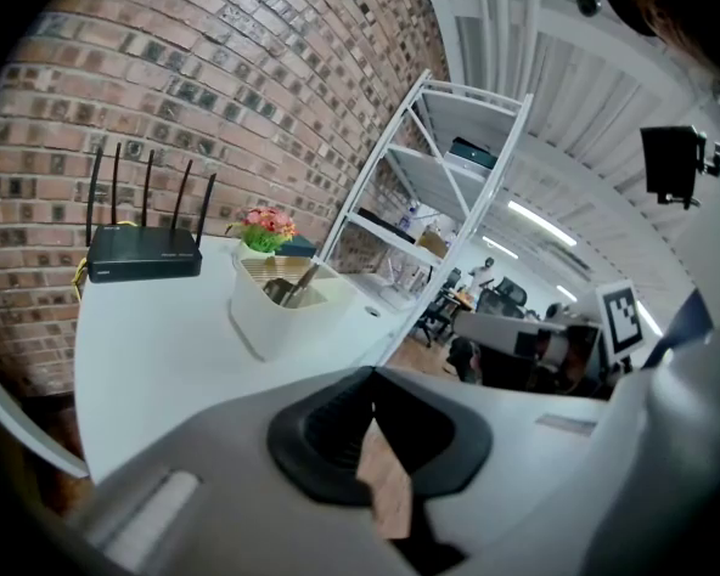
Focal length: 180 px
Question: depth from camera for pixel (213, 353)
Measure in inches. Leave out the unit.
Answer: 9.2

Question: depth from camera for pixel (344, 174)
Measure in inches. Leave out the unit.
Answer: 31.0

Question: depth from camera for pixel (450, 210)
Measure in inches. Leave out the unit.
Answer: 49.2

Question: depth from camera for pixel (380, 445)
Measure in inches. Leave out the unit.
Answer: 33.3

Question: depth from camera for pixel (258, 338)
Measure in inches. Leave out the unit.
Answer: 10.0

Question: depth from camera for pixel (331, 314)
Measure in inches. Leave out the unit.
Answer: 13.4

